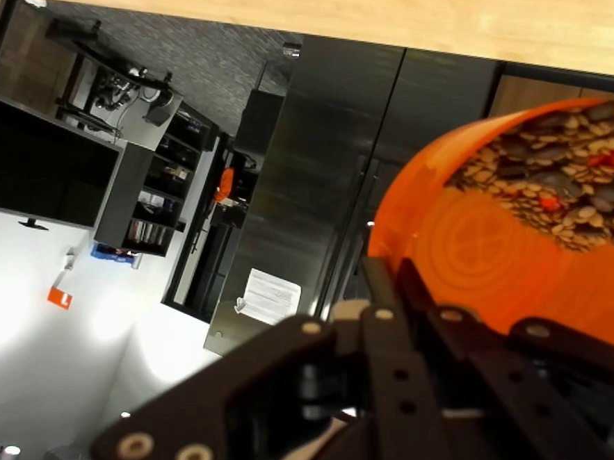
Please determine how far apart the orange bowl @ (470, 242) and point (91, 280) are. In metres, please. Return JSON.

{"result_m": 4.31}

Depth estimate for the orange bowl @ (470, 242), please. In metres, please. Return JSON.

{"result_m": 0.22}

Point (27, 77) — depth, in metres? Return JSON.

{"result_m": 3.27}

